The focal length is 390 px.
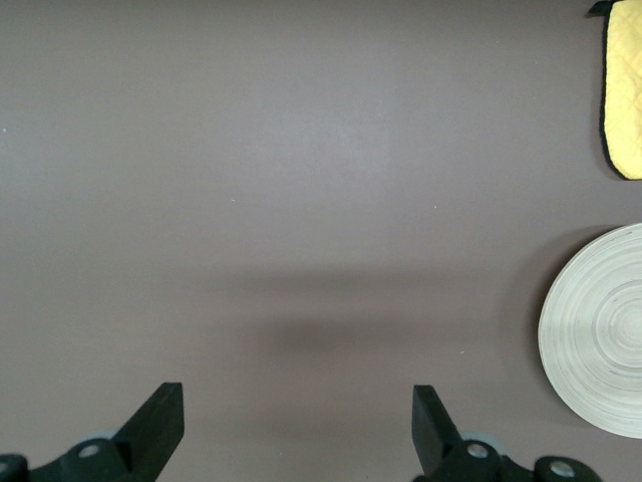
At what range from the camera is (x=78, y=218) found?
555mm

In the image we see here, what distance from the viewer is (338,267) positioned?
546mm

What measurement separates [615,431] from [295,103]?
0.64 meters

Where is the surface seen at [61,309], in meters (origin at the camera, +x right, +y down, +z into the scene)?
(-0.391, 0.096, 0.574)

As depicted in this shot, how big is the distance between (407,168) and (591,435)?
0.47 meters

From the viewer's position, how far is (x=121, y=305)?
569mm

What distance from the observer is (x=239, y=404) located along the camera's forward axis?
1.901ft

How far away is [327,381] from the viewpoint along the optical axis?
0.57 m

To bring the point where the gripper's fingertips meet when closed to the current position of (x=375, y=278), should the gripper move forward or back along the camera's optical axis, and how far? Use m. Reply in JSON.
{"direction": "forward", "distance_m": 0.382}

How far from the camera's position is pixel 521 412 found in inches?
22.25

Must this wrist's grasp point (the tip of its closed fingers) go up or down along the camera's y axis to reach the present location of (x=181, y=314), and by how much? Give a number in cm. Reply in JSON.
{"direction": "down", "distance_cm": 3.9}

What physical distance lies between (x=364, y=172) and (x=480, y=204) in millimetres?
165

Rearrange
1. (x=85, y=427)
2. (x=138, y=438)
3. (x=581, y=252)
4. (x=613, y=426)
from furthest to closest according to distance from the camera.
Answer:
(x=85, y=427) → (x=613, y=426) → (x=581, y=252) → (x=138, y=438)

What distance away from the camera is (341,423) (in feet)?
1.89

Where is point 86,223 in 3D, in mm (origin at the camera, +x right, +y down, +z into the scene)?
(-342, -32, 556)

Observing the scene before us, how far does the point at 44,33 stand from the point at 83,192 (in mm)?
216

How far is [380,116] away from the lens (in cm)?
52.0

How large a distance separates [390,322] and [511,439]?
25.4 cm

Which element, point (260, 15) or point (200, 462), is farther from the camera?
point (200, 462)

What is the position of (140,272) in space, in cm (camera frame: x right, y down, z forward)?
(-26.6, 3.9, 56.1)

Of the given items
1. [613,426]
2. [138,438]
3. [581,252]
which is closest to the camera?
[138,438]

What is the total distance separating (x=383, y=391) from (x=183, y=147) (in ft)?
1.48

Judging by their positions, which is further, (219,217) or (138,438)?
(219,217)

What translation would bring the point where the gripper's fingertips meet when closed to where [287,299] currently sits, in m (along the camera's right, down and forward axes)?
(-0.042, 0.015, 0.391)

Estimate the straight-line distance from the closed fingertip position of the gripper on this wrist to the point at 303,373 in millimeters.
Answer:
423

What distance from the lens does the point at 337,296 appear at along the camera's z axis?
0.55 metres

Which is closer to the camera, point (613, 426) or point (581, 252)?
point (581, 252)
